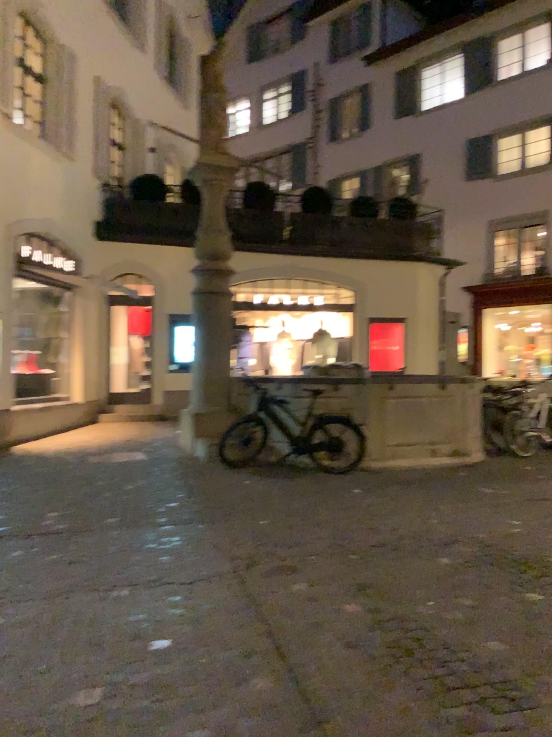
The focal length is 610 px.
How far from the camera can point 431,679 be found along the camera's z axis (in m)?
2.52

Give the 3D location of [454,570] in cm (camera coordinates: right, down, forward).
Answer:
(113, 132, 384)

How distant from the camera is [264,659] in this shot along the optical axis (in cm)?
266

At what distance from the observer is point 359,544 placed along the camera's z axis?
4434 mm

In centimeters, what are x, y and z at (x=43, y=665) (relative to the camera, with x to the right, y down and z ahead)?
(-99, 130, 262)

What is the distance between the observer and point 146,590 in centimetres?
348

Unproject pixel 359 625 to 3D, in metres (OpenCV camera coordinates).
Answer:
(0.42, 1.30, 3.03)

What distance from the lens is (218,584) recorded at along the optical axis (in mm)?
3578

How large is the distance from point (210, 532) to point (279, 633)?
6.07ft

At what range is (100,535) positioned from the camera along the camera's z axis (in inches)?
181

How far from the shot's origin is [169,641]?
2822 millimetres

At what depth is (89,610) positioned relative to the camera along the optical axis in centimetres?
320

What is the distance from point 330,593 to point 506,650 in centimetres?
100

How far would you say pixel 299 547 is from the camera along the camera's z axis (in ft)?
14.3
